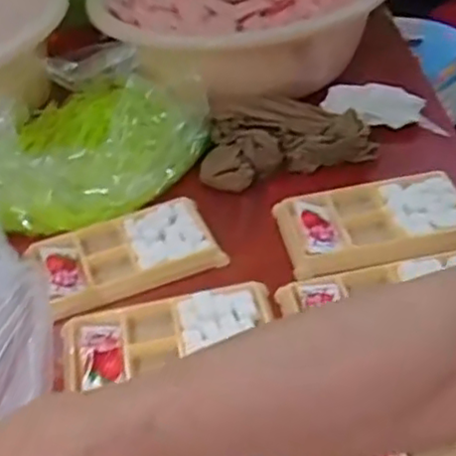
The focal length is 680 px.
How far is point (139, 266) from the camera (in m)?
0.489
